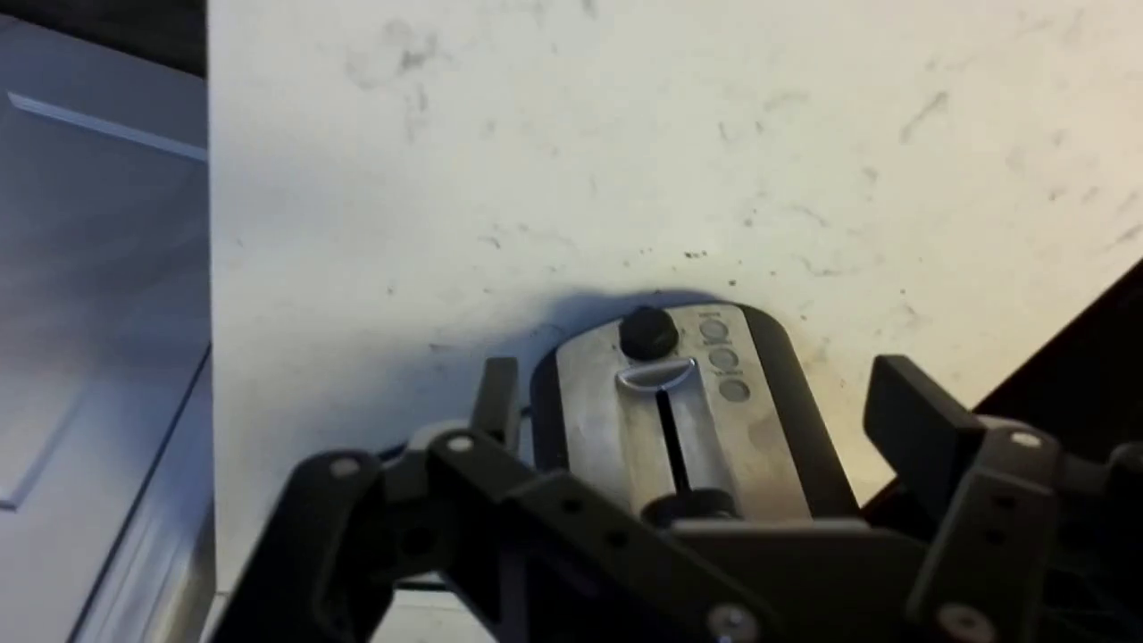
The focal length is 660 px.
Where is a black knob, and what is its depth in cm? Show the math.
Pixel: (649, 335)
Edges: (621, 341), (674, 326)
Size in the image = √((674 − 621)² + (341 − 326)²) = 55 px
Physical size ≈ 2.8 cm
Distance from the camera = focal length × physical size ÷ size in the image = 660 × 2.8 ÷ 55 = 33.6 cm
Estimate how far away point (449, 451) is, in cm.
11.3
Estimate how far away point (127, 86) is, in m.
1.003
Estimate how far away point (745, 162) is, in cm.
30.5
